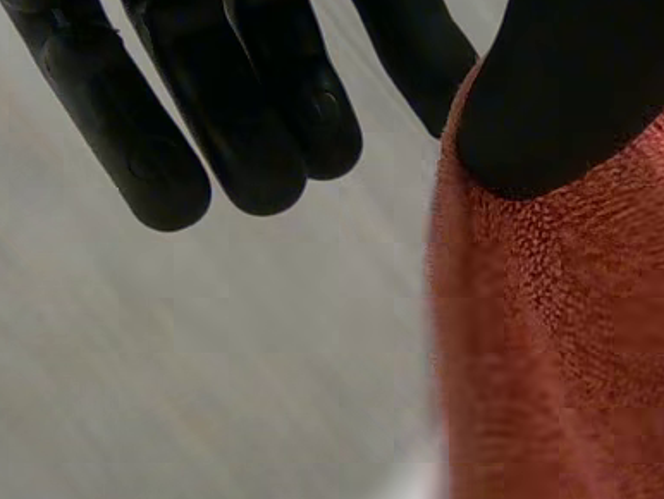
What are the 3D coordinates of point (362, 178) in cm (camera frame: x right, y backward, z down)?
(2.5, -55.1, -5.9)

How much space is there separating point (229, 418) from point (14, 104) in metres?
0.286

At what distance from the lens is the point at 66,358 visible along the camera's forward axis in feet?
1.662

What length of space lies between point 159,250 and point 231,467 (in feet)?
0.592

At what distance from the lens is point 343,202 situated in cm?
54.8

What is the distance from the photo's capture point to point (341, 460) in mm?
560

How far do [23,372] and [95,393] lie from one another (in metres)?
0.054

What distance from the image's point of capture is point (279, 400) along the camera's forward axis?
546 mm

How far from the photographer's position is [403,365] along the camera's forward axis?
0.568 metres

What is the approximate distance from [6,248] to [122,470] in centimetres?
18.8

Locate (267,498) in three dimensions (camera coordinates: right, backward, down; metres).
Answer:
(-0.051, -0.548, 0.199)

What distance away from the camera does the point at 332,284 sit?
551 mm

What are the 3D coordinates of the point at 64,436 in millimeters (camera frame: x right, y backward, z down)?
(-200, -511, 139)

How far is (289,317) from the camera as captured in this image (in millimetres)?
544

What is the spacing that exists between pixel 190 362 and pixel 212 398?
3.4cm

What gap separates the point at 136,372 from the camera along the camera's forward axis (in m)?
0.519

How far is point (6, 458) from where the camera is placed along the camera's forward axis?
19.78 inches

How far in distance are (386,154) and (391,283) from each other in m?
0.107
